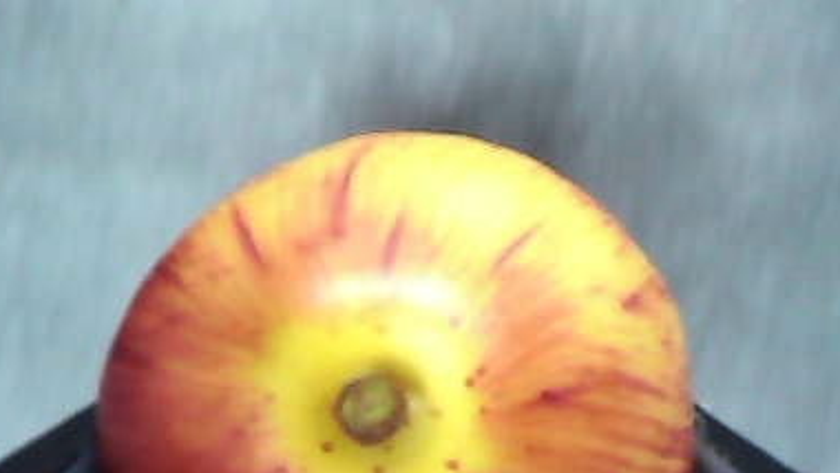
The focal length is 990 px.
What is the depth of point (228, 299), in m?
0.10
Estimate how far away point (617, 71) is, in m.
0.17
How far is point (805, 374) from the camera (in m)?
0.16
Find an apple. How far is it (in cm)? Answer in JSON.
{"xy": [399, 416], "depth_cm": 9.7}
